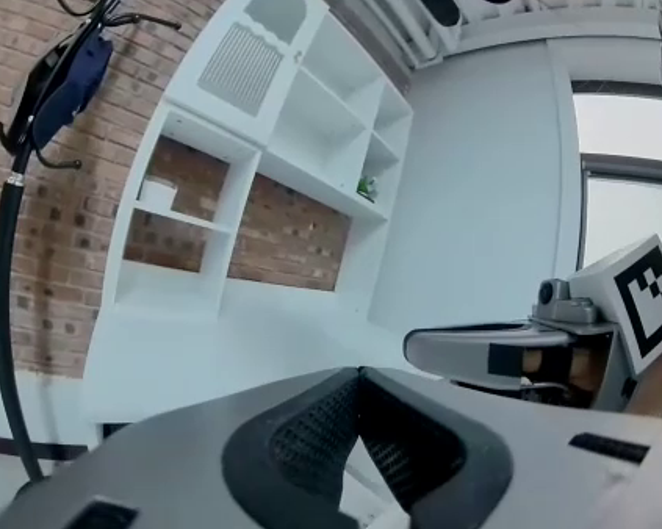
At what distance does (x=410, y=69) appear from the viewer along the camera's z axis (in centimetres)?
149.9

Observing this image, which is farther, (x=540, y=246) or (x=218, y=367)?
(x=540, y=246)

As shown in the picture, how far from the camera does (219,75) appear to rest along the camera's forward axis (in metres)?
0.499

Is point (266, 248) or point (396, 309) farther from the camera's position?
point (396, 309)

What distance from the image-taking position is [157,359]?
0.379 metres

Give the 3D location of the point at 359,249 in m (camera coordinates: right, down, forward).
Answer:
(0.148, -0.079, 1.246)

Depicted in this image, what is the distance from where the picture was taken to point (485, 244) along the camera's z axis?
107.4 cm

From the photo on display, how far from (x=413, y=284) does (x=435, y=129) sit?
41.26 inches

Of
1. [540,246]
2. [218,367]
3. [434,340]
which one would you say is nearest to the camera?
[434,340]

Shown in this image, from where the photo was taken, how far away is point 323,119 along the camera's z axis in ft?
3.073

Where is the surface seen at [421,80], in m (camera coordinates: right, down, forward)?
(0.687, -1.445, 1.476)

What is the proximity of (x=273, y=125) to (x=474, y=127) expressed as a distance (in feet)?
4.122

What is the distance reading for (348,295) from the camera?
1.254 m

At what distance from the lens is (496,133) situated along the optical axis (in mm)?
1071

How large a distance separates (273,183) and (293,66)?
0.502 meters

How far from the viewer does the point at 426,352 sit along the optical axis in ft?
0.505

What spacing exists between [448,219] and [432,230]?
0.364ft

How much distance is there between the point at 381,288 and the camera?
58.22 inches

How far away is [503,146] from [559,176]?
35.9 centimetres

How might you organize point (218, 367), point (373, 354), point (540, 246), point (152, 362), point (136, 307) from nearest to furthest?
1. point (152, 362)
2. point (218, 367)
3. point (136, 307)
4. point (373, 354)
5. point (540, 246)

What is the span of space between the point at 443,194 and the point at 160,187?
1.349m

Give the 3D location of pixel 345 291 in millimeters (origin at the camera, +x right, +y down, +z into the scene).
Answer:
(74, 148, 1271)

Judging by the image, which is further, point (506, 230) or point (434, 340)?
point (506, 230)
